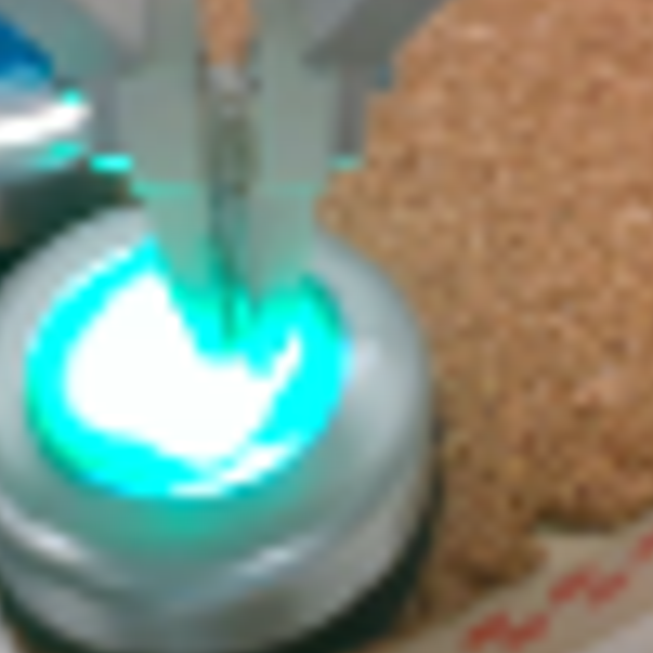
Q: Between the point at (x=398, y=163) and the point at (x=163, y=372), which is nearer the lens?
A: the point at (x=163, y=372)
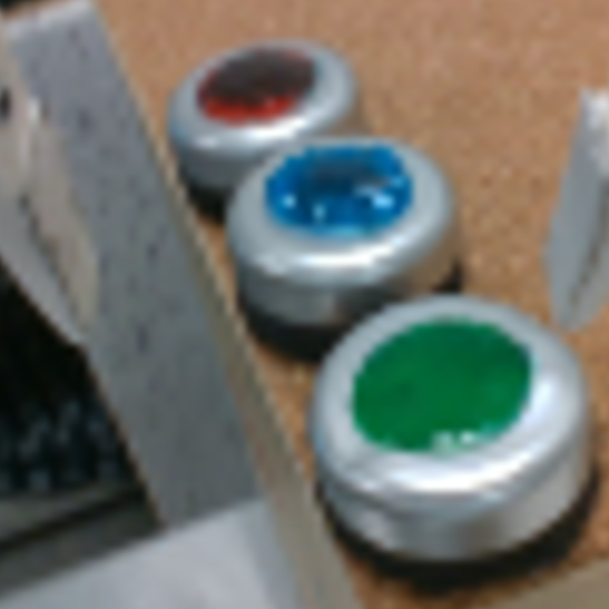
Q: Between the point at (x=112, y=211) and the point at (x=496, y=260), which is nearer the lens?
A: the point at (x=496, y=260)
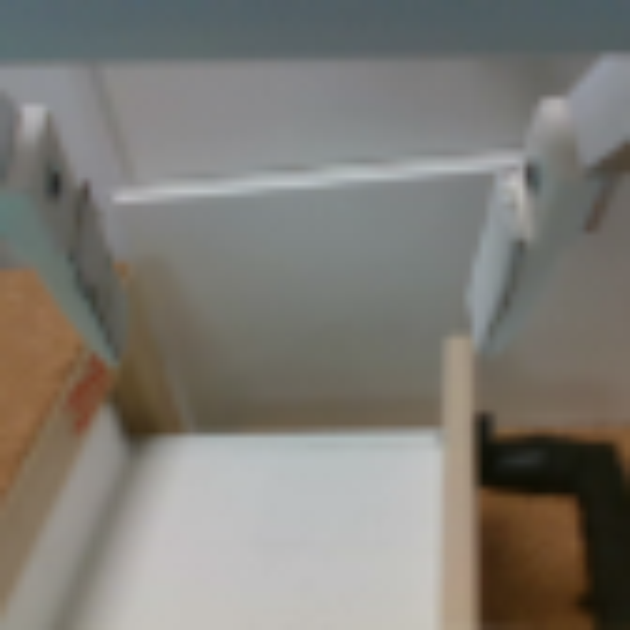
Q: Between the point at (x=93, y=558) and the point at (x=191, y=176), which is nearer the lens?
A: the point at (x=93, y=558)
